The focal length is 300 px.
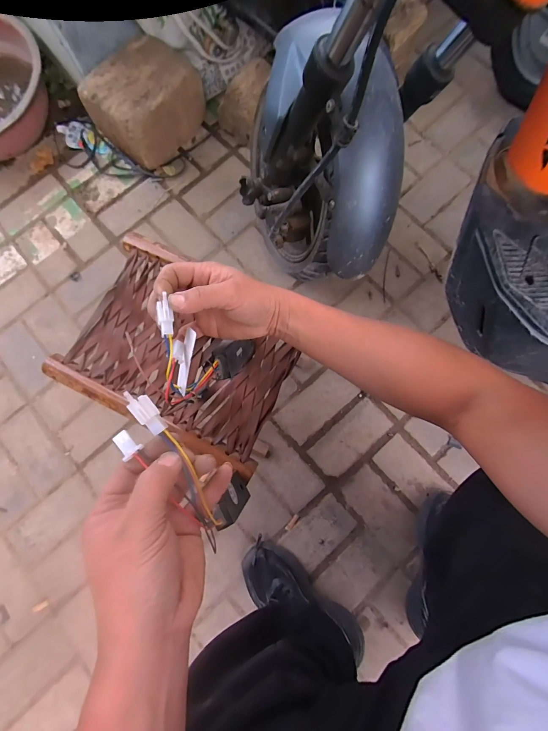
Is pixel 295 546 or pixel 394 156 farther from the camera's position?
pixel 295 546

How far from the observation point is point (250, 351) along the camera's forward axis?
1.377 feet

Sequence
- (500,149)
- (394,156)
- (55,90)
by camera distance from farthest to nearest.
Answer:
(55,90) → (394,156) → (500,149)

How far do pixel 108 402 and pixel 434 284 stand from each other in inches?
27.76

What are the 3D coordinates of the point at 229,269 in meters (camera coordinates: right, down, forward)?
(-0.043, -0.094, 0.292)

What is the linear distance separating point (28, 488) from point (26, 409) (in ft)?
0.57

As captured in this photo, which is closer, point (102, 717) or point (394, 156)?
point (102, 717)

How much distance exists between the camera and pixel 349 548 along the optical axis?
2.021 feet

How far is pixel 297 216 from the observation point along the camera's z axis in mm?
511

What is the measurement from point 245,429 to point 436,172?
0.79 metres

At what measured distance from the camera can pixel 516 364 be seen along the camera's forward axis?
0.44 metres

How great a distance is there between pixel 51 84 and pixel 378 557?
4.809 ft

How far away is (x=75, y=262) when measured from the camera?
75.6 cm

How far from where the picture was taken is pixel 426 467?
25.32 inches

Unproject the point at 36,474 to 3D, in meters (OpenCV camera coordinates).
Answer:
(-0.530, 0.244, 0.669)

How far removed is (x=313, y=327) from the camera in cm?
31.3

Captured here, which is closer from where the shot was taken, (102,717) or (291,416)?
(102,717)

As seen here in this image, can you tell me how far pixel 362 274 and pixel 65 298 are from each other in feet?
2.31

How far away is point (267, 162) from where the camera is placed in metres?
0.47

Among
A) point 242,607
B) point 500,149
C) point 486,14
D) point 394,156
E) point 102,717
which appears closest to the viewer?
point 102,717

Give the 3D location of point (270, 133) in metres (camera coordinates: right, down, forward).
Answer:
(-0.005, -0.329, 0.426)

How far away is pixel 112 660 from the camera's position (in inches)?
6.35

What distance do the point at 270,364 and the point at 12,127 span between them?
3.076ft
